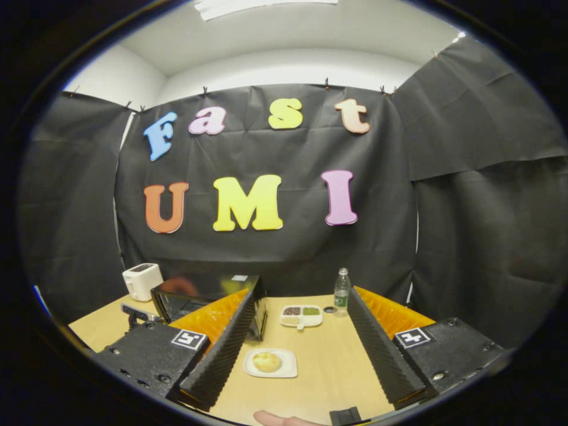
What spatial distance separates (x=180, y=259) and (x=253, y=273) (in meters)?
0.44

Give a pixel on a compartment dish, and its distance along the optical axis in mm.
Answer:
[301, 315], 634 mm

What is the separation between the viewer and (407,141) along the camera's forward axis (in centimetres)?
87.4

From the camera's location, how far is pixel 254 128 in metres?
1.00

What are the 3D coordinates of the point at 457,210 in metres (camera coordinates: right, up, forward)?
(0.731, 0.019, 0.552)

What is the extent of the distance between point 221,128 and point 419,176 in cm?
117.4

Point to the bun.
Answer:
(267, 361)

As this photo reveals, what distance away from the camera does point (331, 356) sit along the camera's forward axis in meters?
0.39

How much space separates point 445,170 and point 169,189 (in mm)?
1454

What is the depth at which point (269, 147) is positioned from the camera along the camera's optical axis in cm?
99.3

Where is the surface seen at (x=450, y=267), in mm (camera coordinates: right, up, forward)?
(735, -274, 565)

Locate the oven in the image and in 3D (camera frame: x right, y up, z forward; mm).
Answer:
[194, 299], at (-269, -285, 465)

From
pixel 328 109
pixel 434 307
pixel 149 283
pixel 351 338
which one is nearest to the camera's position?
pixel 351 338

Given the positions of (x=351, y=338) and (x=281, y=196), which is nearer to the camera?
(x=351, y=338)

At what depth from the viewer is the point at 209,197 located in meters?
0.98

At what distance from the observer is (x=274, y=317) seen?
0.65 metres

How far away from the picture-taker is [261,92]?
1012mm

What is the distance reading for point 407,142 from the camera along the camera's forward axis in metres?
0.88

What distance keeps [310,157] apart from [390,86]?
1010mm

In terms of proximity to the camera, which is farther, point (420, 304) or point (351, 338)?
point (420, 304)

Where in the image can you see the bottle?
(342, 291)
